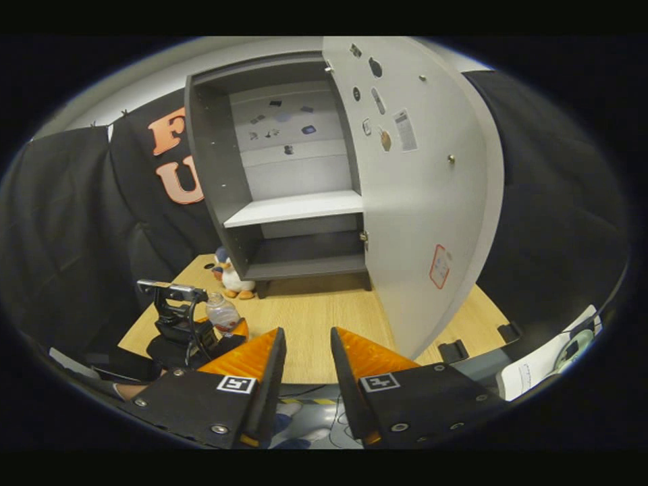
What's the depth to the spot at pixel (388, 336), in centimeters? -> roughly 50.5 centimeters
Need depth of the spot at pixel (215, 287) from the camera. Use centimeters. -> roughly 80.6 centimeters
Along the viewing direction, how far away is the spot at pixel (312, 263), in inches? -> roughly 28.6 inches
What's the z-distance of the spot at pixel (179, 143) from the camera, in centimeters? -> roughly 79.6 centimeters
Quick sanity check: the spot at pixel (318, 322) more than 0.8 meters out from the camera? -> no
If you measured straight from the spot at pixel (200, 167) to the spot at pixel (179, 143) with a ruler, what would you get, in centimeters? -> roughly 65.5 centimeters
